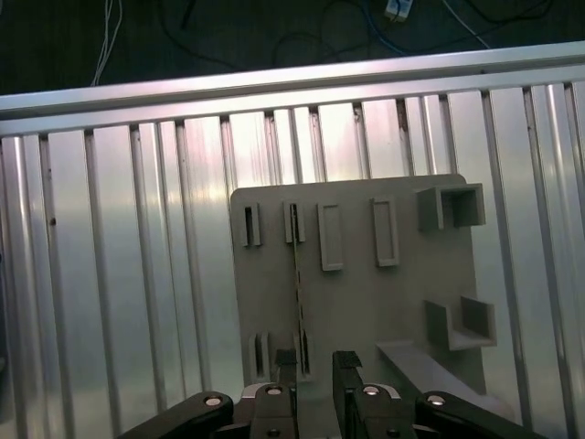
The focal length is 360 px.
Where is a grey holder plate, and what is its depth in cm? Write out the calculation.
Location: (385, 301)
Opposite edges: (240, 316), (476, 294)
Apparent size = sqrt((476 - 240)^2 + (316 - 294)^2) = 237 px
Actual size ≈ 20.4 cm
Distance = focal length * actual size / apparent size = 360 * 20.4 / 237 = 31.0 cm
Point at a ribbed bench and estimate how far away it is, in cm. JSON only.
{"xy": [120, 273], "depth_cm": 31.1}
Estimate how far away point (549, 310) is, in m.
0.321
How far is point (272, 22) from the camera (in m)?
1.178
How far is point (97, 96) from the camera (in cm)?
31.4
